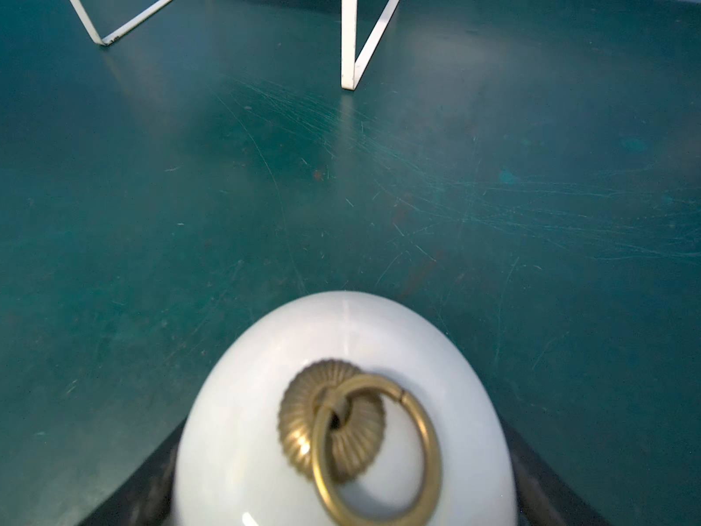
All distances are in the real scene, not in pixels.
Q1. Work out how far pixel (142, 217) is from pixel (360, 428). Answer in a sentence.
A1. The vector from pixel (142, 217) to pixel (360, 428) has a length of 8.4 inches.

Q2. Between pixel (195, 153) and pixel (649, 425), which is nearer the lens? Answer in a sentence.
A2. Between pixel (195, 153) and pixel (649, 425), the nearer to the camera turns out to be pixel (649, 425).

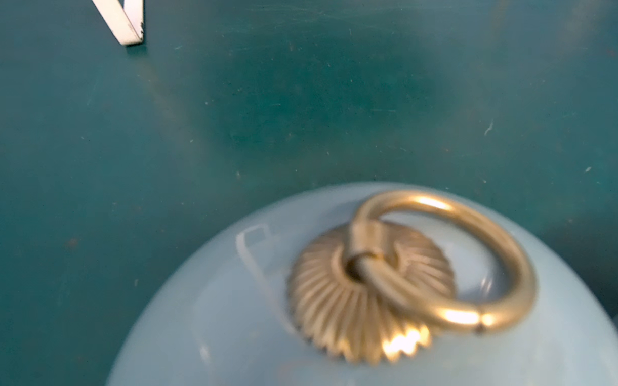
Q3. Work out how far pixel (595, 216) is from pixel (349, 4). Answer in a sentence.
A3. The vector from pixel (595, 216) to pixel (349, 4) has a length of 7.5 inches.

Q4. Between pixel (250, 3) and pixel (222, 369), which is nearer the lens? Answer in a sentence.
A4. Between pixel (250, 3) and pixel (222, 369), the nearer to the camera turns out to be pixel (222, 369).

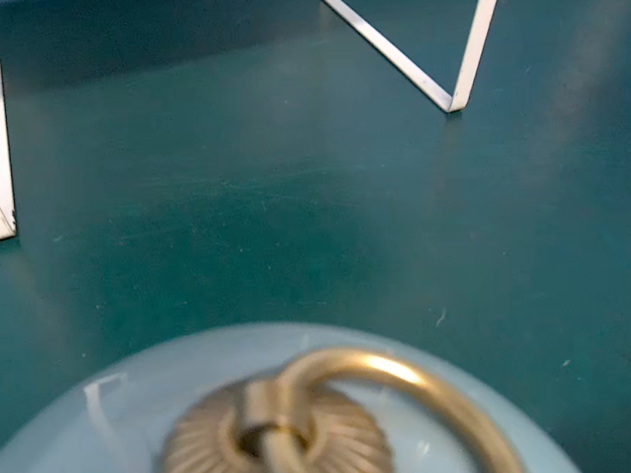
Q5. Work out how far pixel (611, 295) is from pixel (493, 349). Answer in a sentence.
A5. The vector from pixel (611, 295) to pixel (493, 349) has a length of 2.6 inches.

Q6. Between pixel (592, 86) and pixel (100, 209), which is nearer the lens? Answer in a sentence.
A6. Between pixel (592, 86) and pixel (100, 209), the nearer to the camera turns out to be pixel (100, 209).

